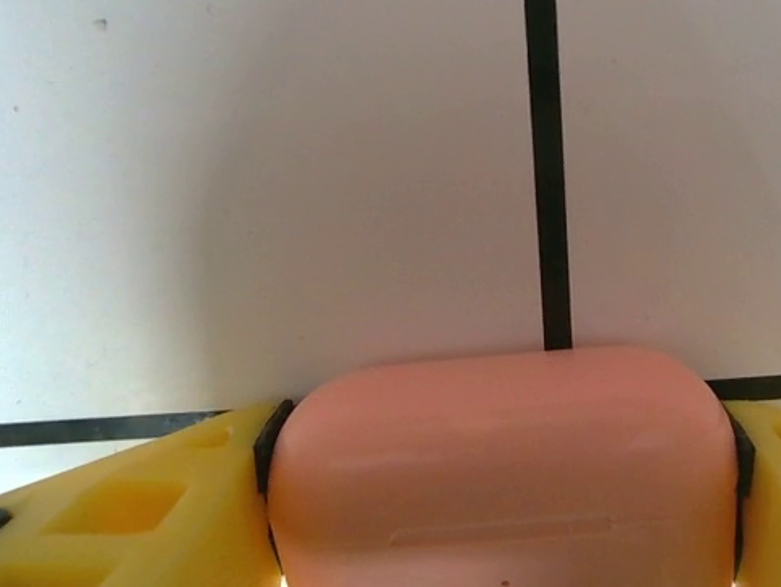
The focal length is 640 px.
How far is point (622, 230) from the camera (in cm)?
8.6
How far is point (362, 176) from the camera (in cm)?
8.4
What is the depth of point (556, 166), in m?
0.084
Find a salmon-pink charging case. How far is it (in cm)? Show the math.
Position in the image: (570, 467)
Edges: (271, 468), (736, 468)
Span in pixels = 736 - 271 = 465 px
Actual span ~ 5.4 cm
Depth = focal length * actual span / span in pixels = 640 * 5.4 / 465 = 7.4 cm
